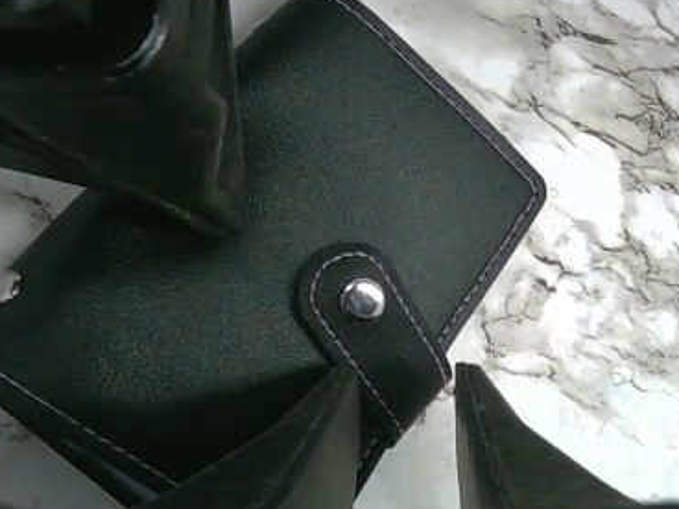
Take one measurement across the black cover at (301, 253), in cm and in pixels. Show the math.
Physical size ~ 10.8 cm
Endpoints: (83, 468), (459, 98)
Apparent size = sqrt((459 - 83)**2 + (468 - 98)**2) = 528 px
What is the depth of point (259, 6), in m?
0.163
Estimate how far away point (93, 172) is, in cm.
9.7
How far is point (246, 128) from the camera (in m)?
0.145
